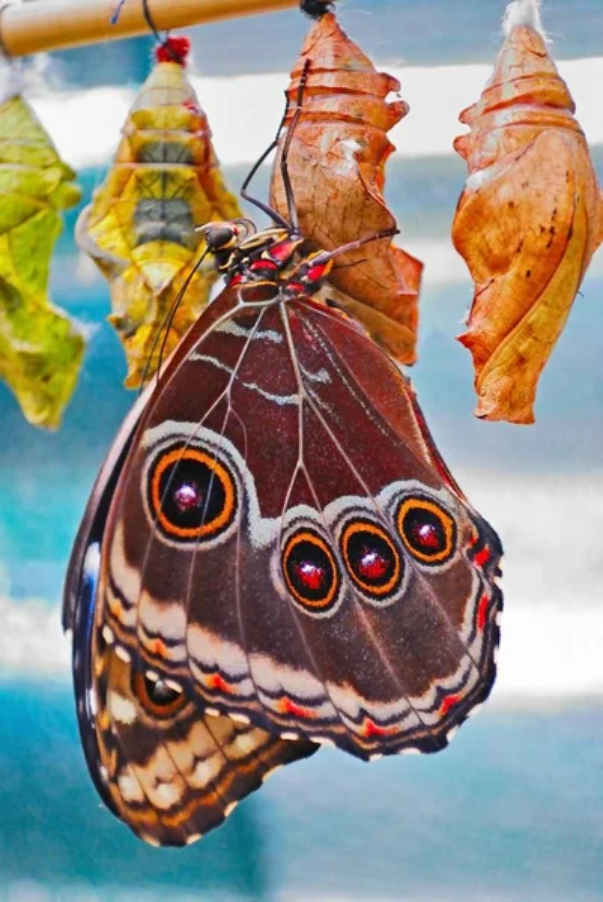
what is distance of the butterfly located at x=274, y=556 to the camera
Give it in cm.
20.1 cm

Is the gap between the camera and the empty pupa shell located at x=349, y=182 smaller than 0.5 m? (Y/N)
Y

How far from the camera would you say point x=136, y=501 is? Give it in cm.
20.0 cm

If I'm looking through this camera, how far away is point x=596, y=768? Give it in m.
0.269 m

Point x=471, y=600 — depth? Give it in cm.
20.0 cm

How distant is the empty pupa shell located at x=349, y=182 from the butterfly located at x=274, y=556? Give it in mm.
43 mm

